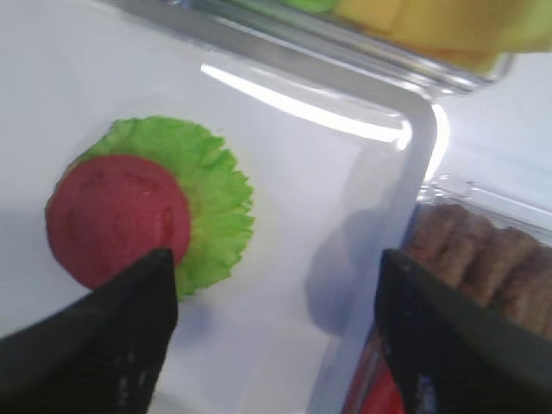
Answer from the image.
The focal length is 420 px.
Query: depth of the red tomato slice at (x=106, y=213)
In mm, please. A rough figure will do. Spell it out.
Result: Two hundred fifty-one millimetres.
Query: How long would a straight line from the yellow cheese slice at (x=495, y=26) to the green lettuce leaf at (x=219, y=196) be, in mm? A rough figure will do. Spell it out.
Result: One hundred seventy-six millimetres.
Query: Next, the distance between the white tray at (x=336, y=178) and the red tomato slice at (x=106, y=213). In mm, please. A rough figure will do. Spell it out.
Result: One hundred forty-seven millimetres.
